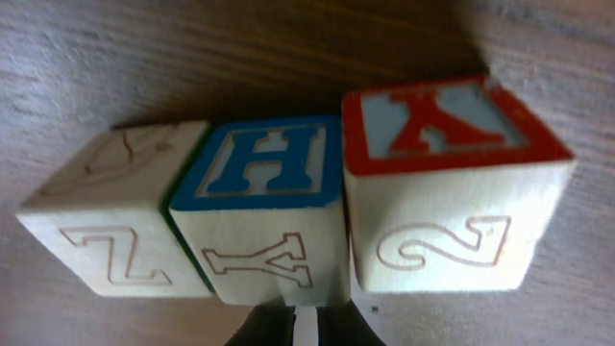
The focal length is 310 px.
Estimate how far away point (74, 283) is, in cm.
13.4
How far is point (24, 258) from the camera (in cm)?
12.4
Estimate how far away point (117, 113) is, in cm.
7.7
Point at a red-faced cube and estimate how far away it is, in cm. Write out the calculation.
Pixel: (457, 163)
Endpoints: (347, 189), (568, 179)
Apparent size = sqrt((568 - 347)^2 + (189 - 179)^2) = 221 px
Physical size ≈ 3.0 cm
Distance from the camera = focal length * physical size / apparent size = 310 * 3.0 / 221 = 4.2 cm
